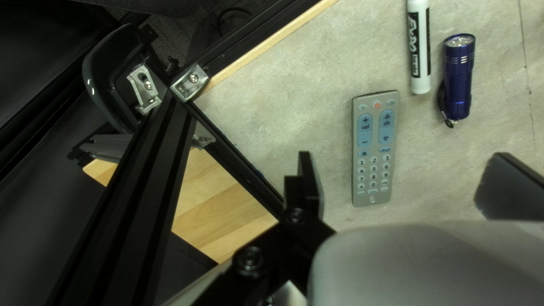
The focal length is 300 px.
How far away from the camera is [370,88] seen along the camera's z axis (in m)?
0.317

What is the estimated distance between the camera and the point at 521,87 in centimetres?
33.5

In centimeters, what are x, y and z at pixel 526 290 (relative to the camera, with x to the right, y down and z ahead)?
(5.4, 2.9, 6.4)

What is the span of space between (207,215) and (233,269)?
0.326 meters

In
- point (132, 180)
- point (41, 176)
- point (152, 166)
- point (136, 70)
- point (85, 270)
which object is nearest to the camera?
point (85, 270)

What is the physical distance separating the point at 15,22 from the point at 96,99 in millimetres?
658

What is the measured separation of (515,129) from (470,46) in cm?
16.6

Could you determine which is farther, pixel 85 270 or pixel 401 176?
pixel 401 176

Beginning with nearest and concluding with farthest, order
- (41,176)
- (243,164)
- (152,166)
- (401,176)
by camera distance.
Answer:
(152,166), (243,164), (401,176), (41,176)

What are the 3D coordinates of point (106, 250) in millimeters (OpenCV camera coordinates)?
(-79, 46, 144)

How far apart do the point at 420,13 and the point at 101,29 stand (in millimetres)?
1021

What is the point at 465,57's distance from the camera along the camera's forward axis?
0.280 metres

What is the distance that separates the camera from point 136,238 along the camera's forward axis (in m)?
0.163

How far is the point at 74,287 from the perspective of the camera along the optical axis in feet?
0.421

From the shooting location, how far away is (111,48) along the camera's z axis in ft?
1.027

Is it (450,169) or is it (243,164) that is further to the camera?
(450,169)

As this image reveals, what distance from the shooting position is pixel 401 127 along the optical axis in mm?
351

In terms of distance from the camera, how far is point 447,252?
0.073 metres

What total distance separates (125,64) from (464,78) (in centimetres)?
34.2

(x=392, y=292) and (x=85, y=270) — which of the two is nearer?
(x=392, y=292)

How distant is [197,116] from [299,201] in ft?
0.675

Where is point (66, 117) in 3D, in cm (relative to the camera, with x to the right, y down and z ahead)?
(-51.2, -9.0, 75.4)

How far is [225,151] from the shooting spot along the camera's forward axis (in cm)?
32.7
